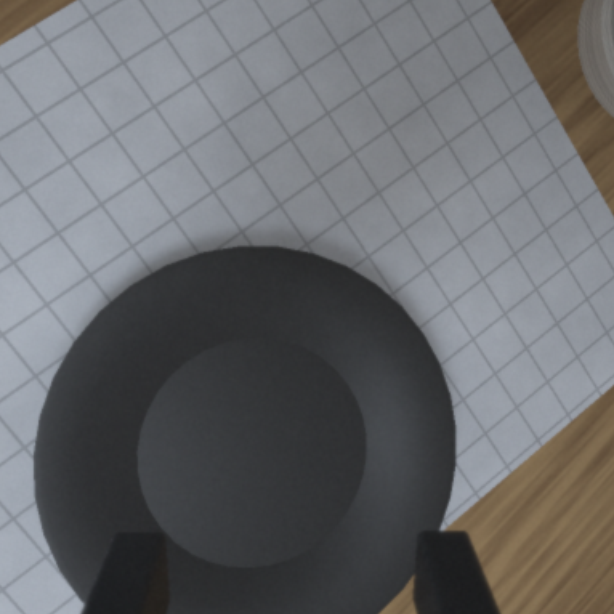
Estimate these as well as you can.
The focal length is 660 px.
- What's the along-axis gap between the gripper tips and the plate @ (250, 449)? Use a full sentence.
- Only counting the approach direction, the plate @ (250, 449) is forward of the fingertip plane by 15.8 centimeters.
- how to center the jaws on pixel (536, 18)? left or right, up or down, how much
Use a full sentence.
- The planar move that aligns the end effector with pixel (536, 18) is 11.8 centimeters to the right and 12.0 centimeters up.
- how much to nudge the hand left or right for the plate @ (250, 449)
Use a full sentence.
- The lateral offset of the plate @ (250, 449) from the gripper fingertips is 1.9 centimeters to the left.
